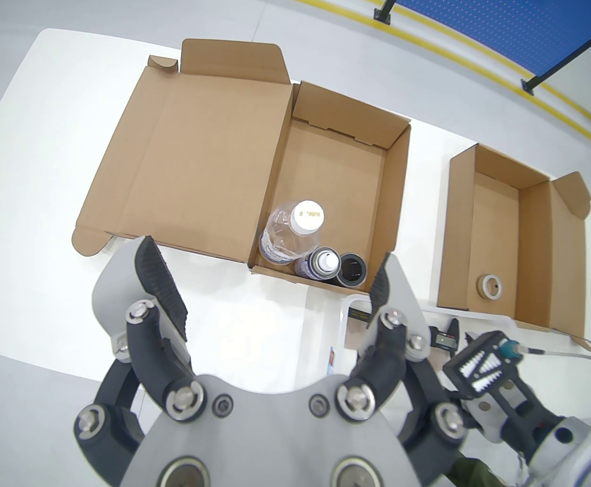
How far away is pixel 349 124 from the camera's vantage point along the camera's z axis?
0.427 metres

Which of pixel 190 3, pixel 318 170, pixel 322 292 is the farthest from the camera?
pixel 190 3

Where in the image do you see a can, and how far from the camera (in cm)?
(320,264), 30.2 cm

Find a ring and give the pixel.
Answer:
(490, 286)

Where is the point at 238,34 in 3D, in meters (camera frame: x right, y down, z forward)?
(-0.352, -1.320, 1.360)

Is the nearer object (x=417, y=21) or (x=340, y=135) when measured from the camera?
(x=340, y=135)

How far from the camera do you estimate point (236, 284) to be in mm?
368

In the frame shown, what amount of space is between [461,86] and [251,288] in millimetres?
2308

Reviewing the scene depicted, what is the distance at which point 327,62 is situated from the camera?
1493 mm

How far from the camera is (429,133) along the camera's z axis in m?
0.504

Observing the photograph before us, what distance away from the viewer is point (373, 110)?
1.304 feet

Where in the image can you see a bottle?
[295, 233]

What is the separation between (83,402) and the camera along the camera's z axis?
0.858m

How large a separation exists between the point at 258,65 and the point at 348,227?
310mm

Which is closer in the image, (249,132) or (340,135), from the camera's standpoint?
(249,132)

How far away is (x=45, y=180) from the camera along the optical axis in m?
0.325

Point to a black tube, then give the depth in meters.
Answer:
(351, 274), 0.340 meters

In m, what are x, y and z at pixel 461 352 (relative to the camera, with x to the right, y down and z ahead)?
(0.172, 0.113, 0.235)

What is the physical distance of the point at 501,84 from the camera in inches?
73.53

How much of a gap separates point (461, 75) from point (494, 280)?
6.874 feet

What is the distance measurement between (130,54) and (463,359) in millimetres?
688
